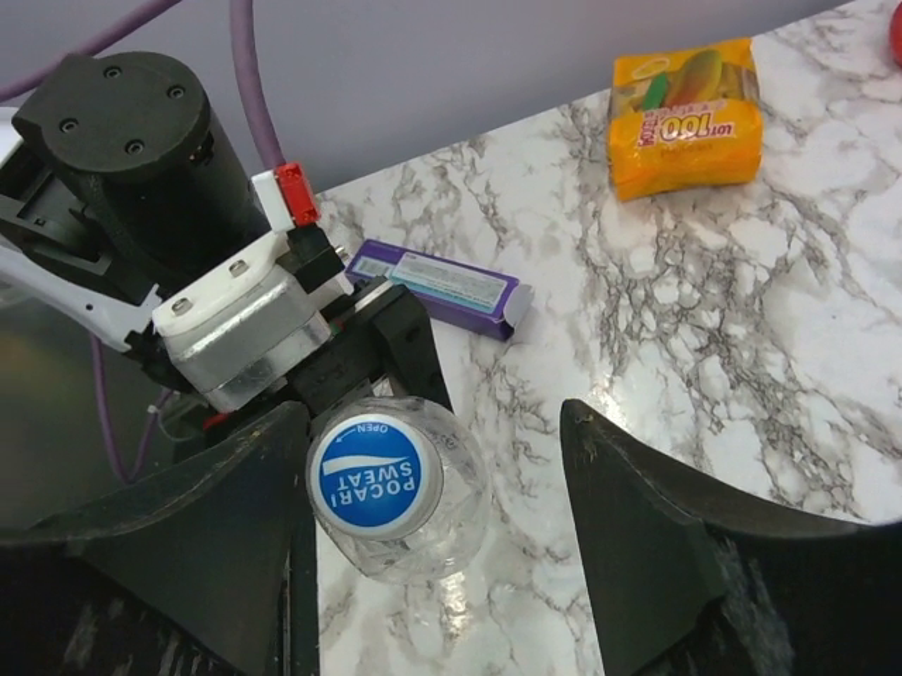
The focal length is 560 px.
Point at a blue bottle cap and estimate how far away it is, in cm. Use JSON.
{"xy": [374, 471], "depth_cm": 12.9}
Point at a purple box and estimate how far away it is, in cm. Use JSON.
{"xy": [484, 302], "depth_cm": 51.0}
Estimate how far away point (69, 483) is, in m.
0.606
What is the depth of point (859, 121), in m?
0.528
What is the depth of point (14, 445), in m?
0.663
